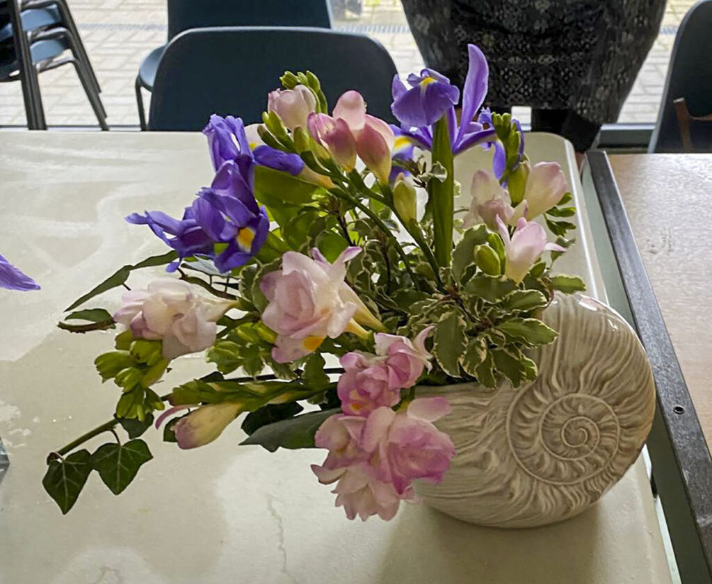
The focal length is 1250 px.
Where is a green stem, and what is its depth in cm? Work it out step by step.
Location: (442, 194)
Opposite edges: (443, 115), (443, 266)
Size in pixels = 266 - 115 = 151 px
Physical size ≈ 10.0 cm
Depth = focal length × physical size / size in pixels = 1250 × 10.0 / 151 = 82.8 cm
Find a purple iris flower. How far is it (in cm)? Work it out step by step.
Location: (214, 222)
Opposite edges: (128, 222), (264, 210)
Size in pixels = √((264 - 128)² + (222 - 210)²) = 137 px
Physical size ≈ 8.1 cm
Depth = focal length × physical size / size in pixels = 1250 × 8.1 / 137 = 73.9 cm
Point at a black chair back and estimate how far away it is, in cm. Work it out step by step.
Location: (259, 71)
Opposite edges: (154, 85), (391, 59)
Size in pixels = √((391 - 154)² + (85 - 59)²) = 238 px
Physical size ≈ 36.2 cm
Depth = focal length × physical size / size in pixels = 1250 × 36.2 / 238 = 190.1 cm
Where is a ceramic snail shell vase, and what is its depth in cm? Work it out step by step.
Location: (549, 425)
Opposite edges: (455, 516), (636, 337)
Size in pixels = √((636 - 455)² + (516 - 337)²) = 255 px
Physical size ≈ 17.5 cm
Depth = focal length × physical size / size in pixels = 1250 × 17.5 / 255 = 85.8 cm
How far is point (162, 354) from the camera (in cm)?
74.6
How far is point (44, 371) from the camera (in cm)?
114.8
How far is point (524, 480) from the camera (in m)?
0.868
